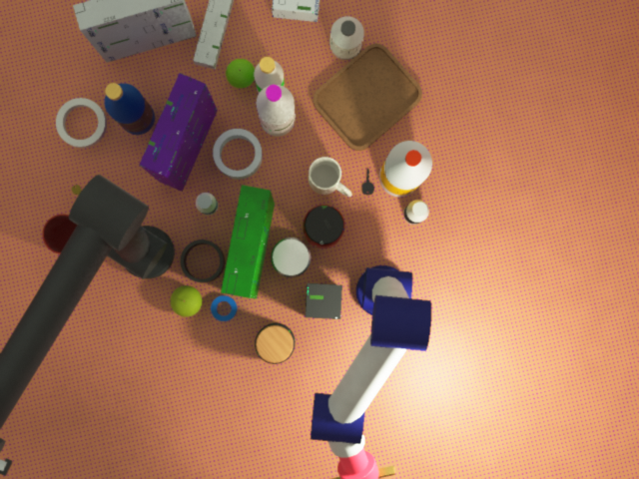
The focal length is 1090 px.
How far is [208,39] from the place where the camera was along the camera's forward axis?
234.2cm

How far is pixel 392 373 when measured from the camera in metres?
2.342

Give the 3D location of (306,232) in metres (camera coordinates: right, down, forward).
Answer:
(-0.028, -0.015, 2.243)

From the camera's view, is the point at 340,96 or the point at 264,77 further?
the point at 340,96

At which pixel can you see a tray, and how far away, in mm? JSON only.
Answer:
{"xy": [367, 97], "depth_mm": 2373}

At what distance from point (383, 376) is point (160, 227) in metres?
0.711

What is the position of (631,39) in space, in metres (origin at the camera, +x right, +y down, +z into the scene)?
(0.683, -0.438, 2.391)

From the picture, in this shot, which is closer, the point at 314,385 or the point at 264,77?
the point at 264,77

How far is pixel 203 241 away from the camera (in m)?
2.305

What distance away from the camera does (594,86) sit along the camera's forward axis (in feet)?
7.823

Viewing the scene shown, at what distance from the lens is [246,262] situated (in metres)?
2.055

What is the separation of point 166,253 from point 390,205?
19.41 inches

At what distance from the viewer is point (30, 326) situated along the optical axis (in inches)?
69.33

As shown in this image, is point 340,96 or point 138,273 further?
point 340,96

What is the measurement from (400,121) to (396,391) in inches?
23.00

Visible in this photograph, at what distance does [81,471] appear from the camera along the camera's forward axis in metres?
2.321

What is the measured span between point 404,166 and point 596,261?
0.550 m

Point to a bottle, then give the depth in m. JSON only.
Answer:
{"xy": [276, 110], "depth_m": 2.144}

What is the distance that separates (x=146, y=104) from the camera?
2.236 meters
